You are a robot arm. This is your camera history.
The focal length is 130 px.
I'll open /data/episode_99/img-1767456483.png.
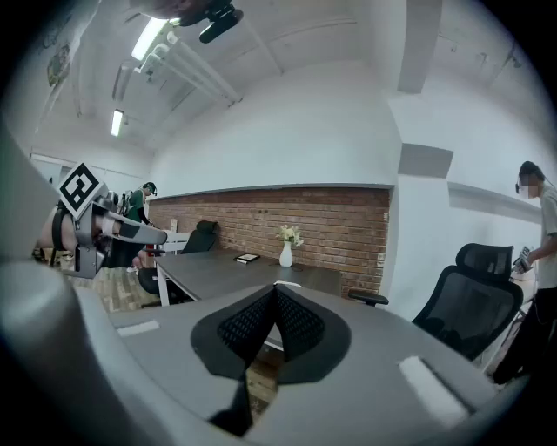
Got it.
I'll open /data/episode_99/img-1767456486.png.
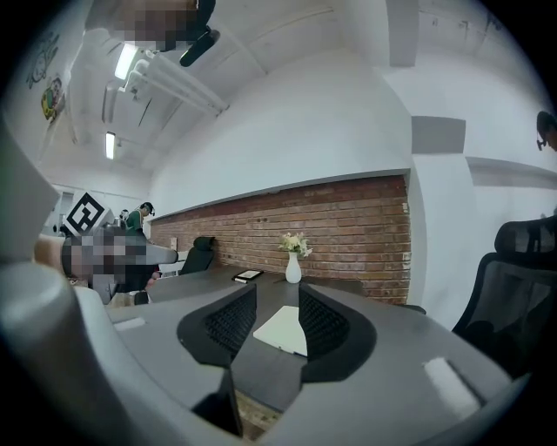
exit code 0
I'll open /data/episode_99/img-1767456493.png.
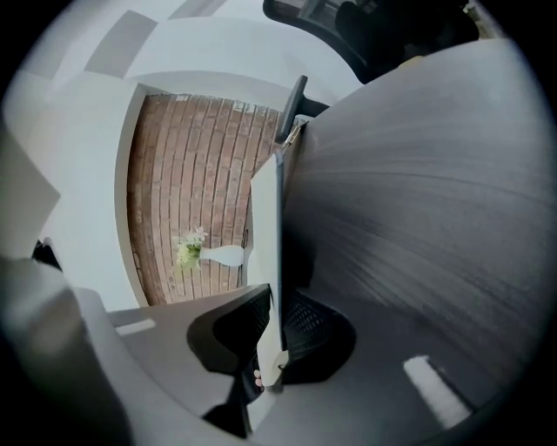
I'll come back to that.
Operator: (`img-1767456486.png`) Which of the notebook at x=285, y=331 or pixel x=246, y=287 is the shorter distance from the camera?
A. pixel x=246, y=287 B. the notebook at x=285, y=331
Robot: A.
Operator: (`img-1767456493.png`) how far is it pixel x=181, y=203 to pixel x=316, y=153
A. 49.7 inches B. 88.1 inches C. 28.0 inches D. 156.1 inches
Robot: C.
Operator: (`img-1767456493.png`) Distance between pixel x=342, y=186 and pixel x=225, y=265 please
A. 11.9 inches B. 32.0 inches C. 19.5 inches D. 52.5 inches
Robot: B.
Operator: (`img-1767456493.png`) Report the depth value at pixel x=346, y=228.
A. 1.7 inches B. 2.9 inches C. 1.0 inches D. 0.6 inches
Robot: B.
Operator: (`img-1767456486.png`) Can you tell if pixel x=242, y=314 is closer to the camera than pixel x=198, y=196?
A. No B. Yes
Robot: B.
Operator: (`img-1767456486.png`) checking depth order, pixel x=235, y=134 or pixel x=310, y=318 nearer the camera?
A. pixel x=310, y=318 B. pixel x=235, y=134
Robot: A.
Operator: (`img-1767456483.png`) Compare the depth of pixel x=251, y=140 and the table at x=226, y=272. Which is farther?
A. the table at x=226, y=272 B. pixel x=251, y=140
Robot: B.
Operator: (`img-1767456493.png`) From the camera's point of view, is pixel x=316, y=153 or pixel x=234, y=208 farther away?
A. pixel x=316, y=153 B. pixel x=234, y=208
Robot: B.
